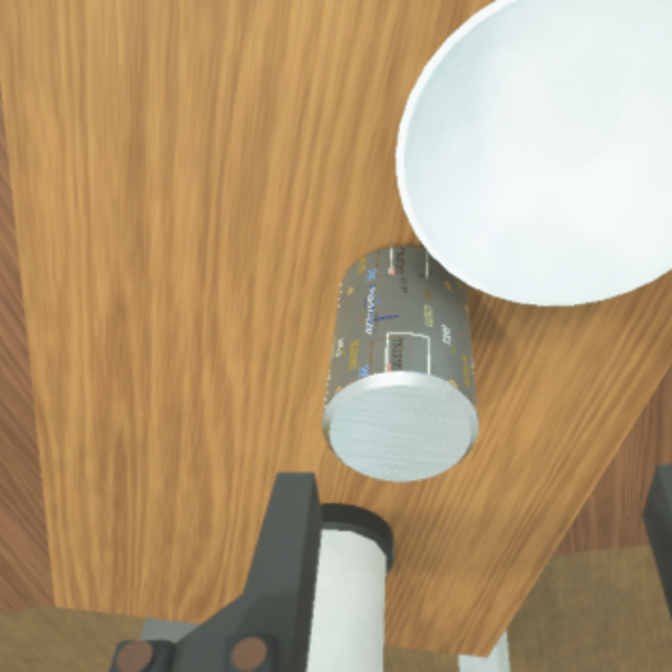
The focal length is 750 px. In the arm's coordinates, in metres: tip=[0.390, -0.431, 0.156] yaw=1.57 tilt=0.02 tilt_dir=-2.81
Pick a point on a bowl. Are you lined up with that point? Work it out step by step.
Bowl: at (577, 143)
Going straight down, the gripper lands at: (445, 54)
Error right in the picture ~ 0.067 m
Error up in the picture ~ -0.060 m
Picture right, in the arm's axes = (cos(yaw), sin(yaw)) = (cos(1.57), sin(1.57)) = (0.001, 1.000)
Picture up, in the arm's axes = (-sin(yaw), cos(yaw)) = (-1.000, 0.001)
Move = error right * picture right + error up * picture up = 0.067 * (0.001, 1.000) + (-0.060) * (-1.000, 0.001) = (0.060, 0.067) m
New position = tip + move = (0.390, -0.431) + (0.060, 0.067) = (0.450, -0.364) m
Length of the move = sqrt(0.060**2 + 0.067**2) = 0.090 m
Lined up (within 0.02 m)? 0.090 >= 0.02, so no
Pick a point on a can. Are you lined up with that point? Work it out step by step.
Can: at (400, 368)
Going straight down, the gripper lands at: (445, 54)
Error right in the picture ~ -0.021 m
Error up in the picture ~ -0.118 m
Picture right, in the arm's axes = (cos(yaw), sin(yaw)) = (cos(1.57), sin(1.57)) = (0.001, 1.000)
Picture up, in the arm's axes = (-sin(yaw), cos(yaw)) = (-1.000, 0.001)
Move = error right * picture right + error up * picture up = -0.021 * (0.001, 1.000) + (-0.118) * (-1.000, 0.001) = (0.118, -0.021) m
New position = tip + move = (0.390, -0.431) + (0.118, -0.021) = (0.508, -0.452) m
Length of the move = sqrt(0.118**2 + (-0.021)**2) = 0.120 m
Lined up (within 0.02 m)? 0.120 >= 0.02, so no
